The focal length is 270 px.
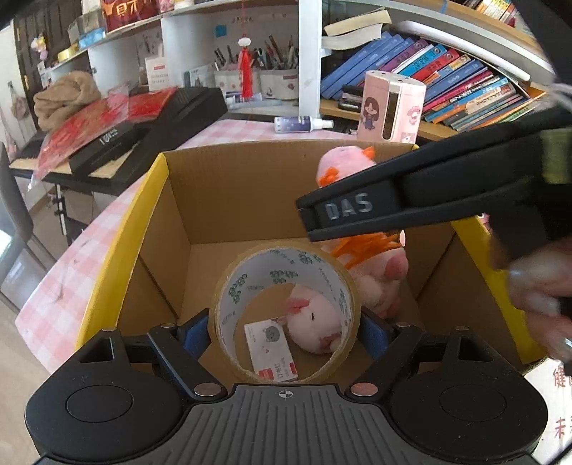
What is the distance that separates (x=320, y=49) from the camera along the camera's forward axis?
1.321 ft

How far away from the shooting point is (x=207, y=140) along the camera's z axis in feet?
1.577

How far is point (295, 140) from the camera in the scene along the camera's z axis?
0.705 ft

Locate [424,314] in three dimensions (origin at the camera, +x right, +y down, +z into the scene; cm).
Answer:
(12.7, 6.2, 22.0)

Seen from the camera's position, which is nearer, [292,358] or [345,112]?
[292,358]

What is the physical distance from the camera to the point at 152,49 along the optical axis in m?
0.723

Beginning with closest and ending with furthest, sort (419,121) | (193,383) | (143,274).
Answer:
(193,383) < (143,274) < (419,121)

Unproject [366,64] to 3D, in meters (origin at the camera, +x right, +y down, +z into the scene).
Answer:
(0.167, -0.387, 0.453)

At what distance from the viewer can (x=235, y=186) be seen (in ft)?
0.785

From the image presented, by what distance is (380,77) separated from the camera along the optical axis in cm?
25.7

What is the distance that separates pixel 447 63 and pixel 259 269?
1.883 ft

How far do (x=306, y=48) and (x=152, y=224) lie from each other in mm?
439

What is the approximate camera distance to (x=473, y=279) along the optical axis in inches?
5.92

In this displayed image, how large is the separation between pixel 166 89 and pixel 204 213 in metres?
0.540

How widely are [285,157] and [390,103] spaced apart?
6.24 inches

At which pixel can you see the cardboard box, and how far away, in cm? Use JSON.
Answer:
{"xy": [167, 229], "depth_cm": 21.6}

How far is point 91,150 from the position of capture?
15.57 inches

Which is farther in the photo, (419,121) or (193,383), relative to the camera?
(419,121)
